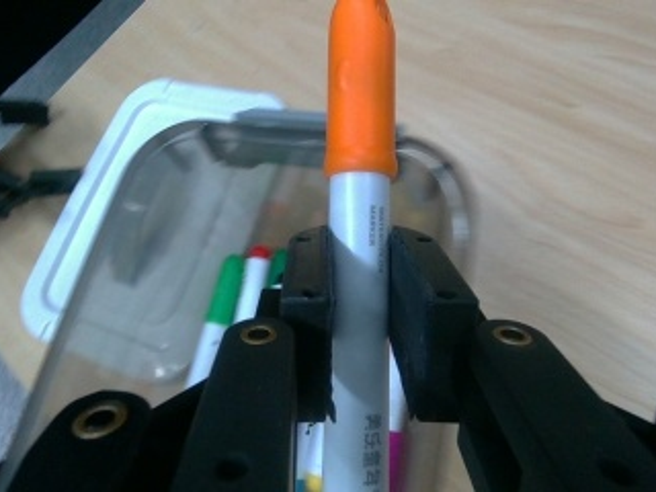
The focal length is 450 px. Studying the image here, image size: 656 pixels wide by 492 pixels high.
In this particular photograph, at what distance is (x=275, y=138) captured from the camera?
21.5 centimetres

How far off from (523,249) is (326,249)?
23.8 centimetres

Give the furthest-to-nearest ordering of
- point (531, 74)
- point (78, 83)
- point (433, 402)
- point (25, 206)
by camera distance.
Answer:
1. point (78, 83)
2. point (25, 206)
3. point (531, 74)
4. point (433, 402)

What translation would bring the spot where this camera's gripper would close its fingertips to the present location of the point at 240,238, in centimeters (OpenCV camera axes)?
(-7.0, -1.2, 21.6)

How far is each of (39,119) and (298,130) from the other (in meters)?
0.338

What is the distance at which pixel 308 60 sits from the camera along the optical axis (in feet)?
1.259

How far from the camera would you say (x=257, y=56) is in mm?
397

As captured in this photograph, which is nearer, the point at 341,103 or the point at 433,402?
the point at 433,402

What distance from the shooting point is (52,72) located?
1395 mm

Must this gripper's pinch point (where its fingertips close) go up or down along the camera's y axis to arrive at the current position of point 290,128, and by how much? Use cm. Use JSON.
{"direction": "up", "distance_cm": 6.2}

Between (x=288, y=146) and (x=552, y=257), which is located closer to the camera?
(x=288, y=146)

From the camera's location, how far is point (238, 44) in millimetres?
407

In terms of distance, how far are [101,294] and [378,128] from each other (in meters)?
0.183

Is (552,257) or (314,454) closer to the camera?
(314,454)

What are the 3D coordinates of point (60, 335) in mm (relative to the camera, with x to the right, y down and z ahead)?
(-118, 39, 192)

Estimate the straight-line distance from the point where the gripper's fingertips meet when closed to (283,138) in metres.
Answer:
0.119

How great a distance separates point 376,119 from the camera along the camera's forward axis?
9.8 centimetres

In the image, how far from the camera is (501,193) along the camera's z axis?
310 millimetres

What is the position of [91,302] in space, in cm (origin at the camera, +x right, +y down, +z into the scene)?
(-11.2, 2.7, 20.6)

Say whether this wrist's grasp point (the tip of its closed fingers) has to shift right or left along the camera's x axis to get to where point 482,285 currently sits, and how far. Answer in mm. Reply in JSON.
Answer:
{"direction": "right", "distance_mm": 94}

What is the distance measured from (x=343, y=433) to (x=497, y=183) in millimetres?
263

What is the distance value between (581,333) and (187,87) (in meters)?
0.362

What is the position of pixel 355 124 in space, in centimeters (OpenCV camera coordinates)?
(0.6, -2.7, 9.7)

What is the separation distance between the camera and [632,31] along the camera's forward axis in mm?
333

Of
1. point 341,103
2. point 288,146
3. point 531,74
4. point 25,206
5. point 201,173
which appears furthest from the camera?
point 25,206

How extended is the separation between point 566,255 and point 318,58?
0.251 m

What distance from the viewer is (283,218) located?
1.090ft
